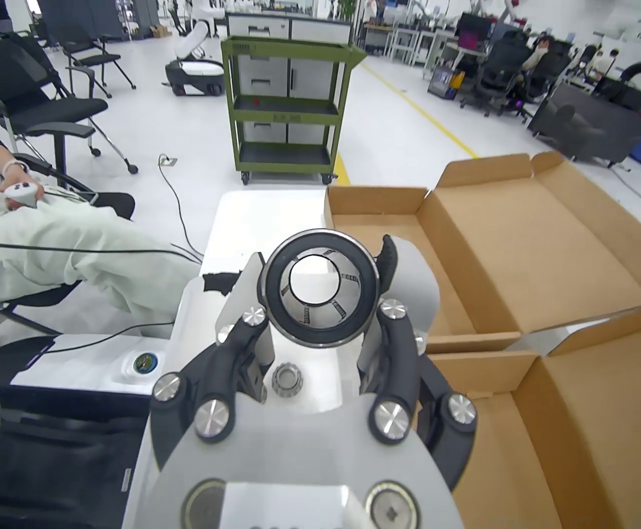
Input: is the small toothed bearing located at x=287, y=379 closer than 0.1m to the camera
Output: no
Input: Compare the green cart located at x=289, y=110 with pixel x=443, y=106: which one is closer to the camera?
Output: green cart located at x=289, y=110
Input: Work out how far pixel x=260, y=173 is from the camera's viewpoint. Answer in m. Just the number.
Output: 1.77
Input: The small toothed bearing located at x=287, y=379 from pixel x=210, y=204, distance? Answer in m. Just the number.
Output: 1.43
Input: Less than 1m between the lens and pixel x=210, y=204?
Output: no
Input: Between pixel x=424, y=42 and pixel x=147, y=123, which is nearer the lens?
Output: pixel x=147, y=123
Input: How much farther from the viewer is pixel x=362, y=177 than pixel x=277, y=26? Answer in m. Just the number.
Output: 0.52
